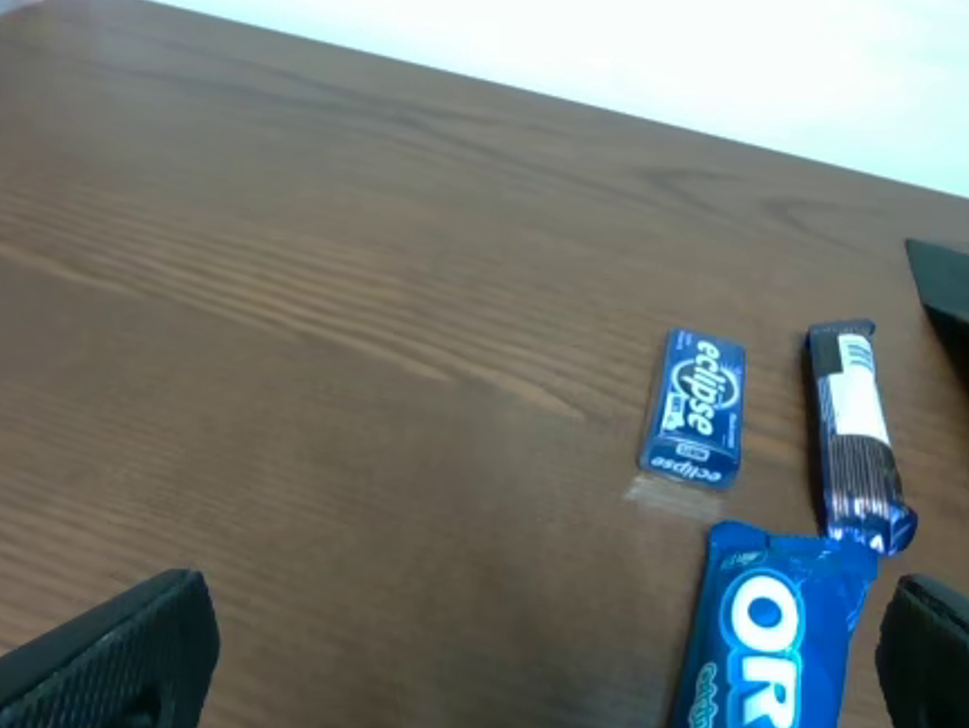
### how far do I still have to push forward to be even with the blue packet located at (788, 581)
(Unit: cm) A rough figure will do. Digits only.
11

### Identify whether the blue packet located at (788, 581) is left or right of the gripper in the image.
right

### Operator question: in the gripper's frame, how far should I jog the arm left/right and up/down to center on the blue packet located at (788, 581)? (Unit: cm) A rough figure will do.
8 to the right and 10 down

